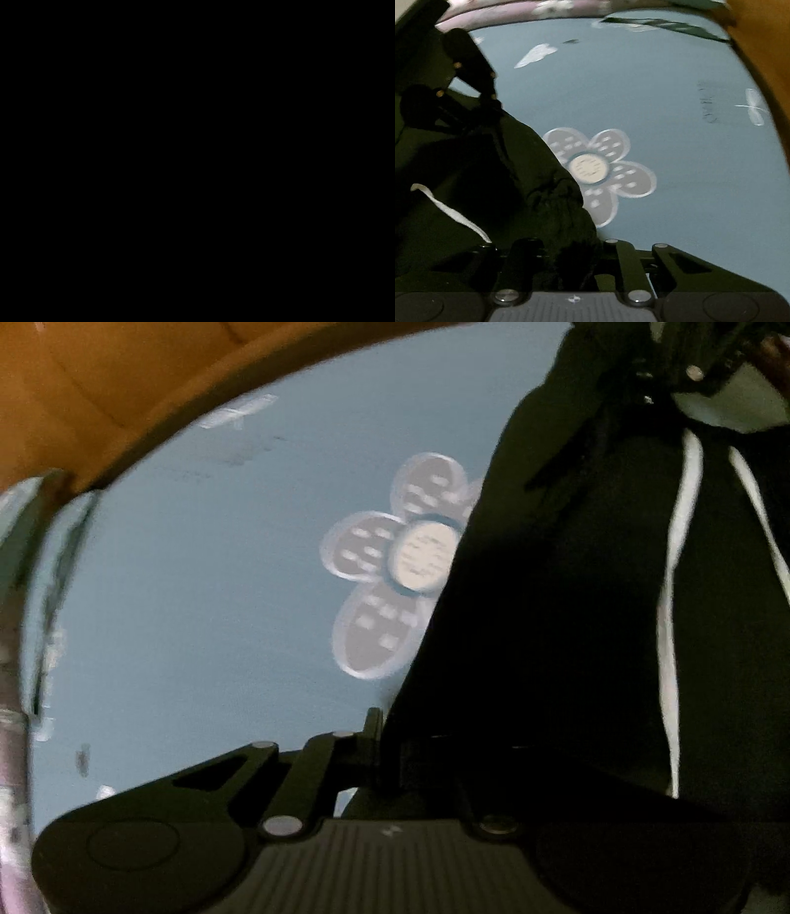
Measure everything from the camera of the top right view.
**I need the actual distance from the surface at (517, 46) to the blue bedsheet seen at (686, 91), not the on-screen one. (in mm)**
452

**how much further back is the surface at (715, 34) compared to the blue bedsheet seen at (686, 91)
(in mm)**
153

**How do the surface at (517, 46) and the surface at (510, 310) compare, which is closer to the camera?**
surface at (510, 310)

**Camera distance of the surface at (440, 277)? (in mm)**
54

**is the surface at (479, 264) behind the surface at (557, 91) depth-wise
(yes/no)**
no

**Estimate the camera's range to the surface at (545, 97). (in mm)**
354

**In three-dimensional space, how far apart are the surface at (510, 310) and the surface at (479, 264)? (in mm)**
30

